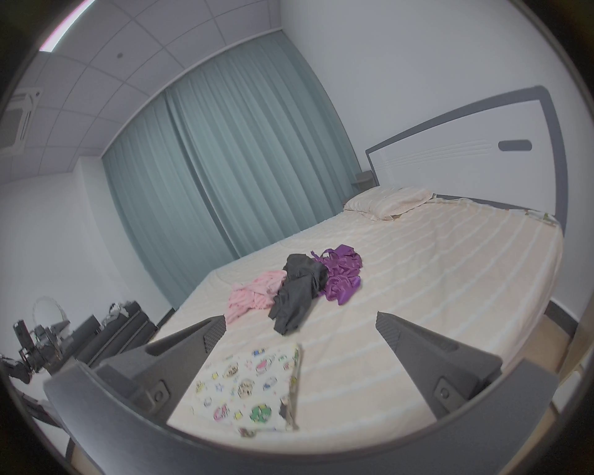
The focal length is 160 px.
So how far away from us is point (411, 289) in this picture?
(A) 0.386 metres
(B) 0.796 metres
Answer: (A)
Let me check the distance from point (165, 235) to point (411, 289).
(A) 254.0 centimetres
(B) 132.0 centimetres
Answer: (A)
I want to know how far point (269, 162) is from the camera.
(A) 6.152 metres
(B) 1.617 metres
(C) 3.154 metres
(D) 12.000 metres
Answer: (B)
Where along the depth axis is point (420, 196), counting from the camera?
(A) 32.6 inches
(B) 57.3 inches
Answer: (A)
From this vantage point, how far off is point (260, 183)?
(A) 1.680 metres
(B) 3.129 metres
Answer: (A)
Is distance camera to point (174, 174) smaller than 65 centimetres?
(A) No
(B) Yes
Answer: (A)
